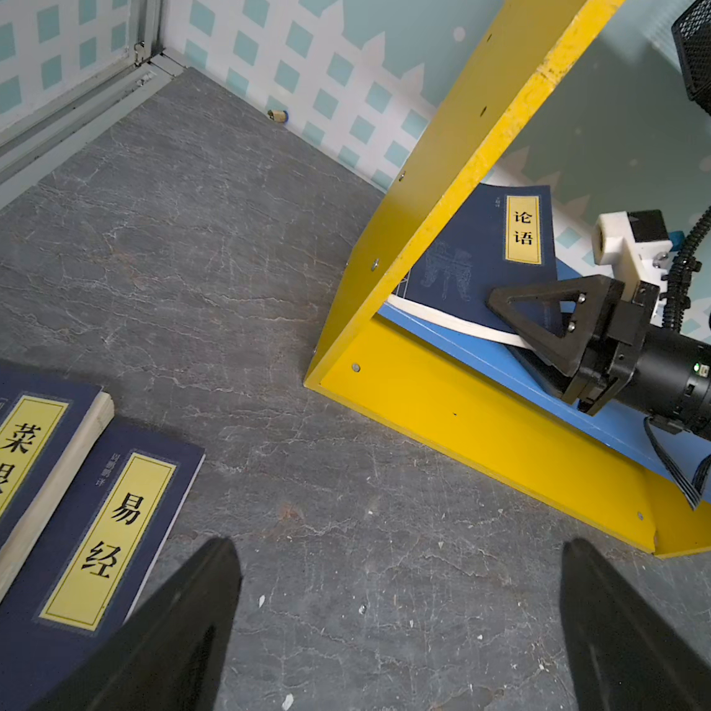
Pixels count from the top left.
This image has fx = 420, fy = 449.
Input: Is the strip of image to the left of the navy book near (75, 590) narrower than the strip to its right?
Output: yes
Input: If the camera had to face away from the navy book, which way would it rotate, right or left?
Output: right
